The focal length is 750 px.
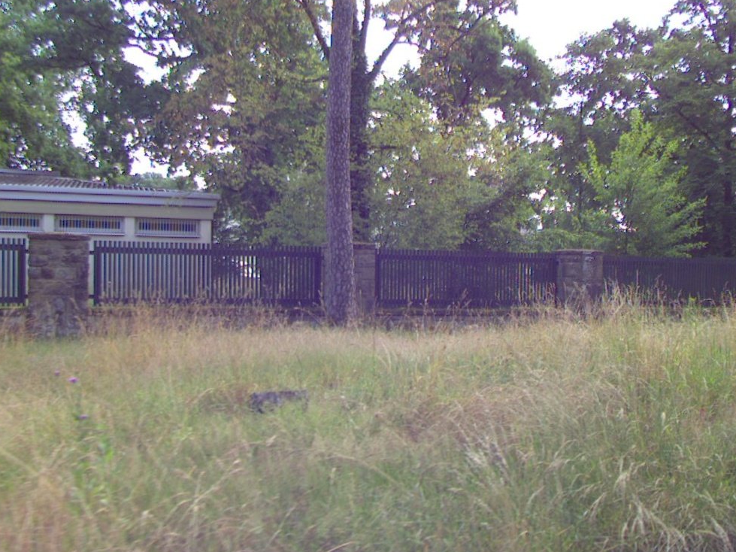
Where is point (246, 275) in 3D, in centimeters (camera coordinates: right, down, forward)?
(-260, 0, 1599)

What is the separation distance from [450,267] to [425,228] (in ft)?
10.2

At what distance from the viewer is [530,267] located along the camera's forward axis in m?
18.4

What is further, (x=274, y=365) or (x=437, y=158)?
(x=437, y=158)

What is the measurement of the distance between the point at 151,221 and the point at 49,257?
953 centimetres

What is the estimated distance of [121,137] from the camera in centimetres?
2480

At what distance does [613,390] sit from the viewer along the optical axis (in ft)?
20.0

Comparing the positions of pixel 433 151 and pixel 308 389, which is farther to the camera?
pixel 433 151

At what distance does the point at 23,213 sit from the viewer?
2267 cm

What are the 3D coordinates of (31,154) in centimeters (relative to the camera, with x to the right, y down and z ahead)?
(-2103, -731, 4630)

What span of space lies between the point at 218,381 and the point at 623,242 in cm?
2179

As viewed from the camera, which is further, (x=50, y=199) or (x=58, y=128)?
(x=58, y=128)

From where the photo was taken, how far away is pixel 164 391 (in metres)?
6.35

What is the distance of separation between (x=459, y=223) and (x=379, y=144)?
3016 mm

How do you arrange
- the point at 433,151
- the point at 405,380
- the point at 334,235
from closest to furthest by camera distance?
the point at 405,380 → the point at 334,235 → the point at 433,151

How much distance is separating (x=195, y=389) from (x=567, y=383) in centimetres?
293

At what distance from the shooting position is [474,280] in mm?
18592

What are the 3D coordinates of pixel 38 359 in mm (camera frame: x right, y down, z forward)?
(-3902, 960, 8755)

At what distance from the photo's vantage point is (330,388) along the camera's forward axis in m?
7.05

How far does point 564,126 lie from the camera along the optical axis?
38994 mm

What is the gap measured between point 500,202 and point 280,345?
44.7 feet

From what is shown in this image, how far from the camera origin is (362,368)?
7937 mm

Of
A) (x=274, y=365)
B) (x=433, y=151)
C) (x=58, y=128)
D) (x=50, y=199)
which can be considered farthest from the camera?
(x=58, y=128)
